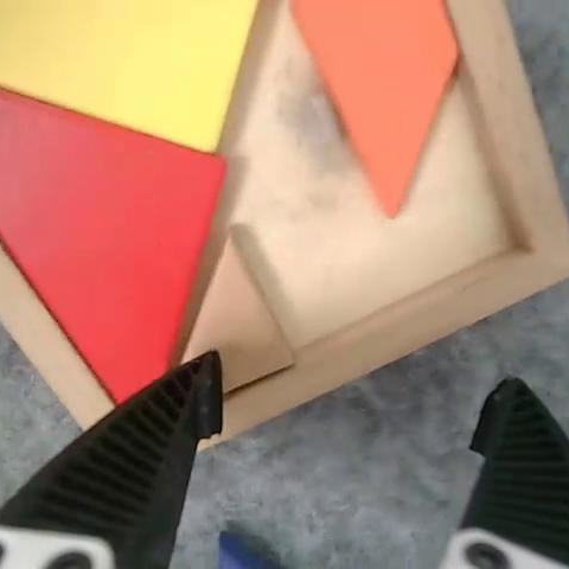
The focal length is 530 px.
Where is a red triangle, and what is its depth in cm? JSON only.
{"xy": [71, 202], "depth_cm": 11.0}
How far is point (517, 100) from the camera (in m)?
0.111
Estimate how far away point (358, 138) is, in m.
0.111
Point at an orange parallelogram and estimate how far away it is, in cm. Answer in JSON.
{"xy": [378, 71], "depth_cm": 10.6}
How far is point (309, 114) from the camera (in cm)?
11.4
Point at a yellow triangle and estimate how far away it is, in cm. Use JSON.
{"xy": [107, 49], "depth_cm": 10.1}
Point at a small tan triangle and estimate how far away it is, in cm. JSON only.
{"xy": [238, 324], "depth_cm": 12.6}
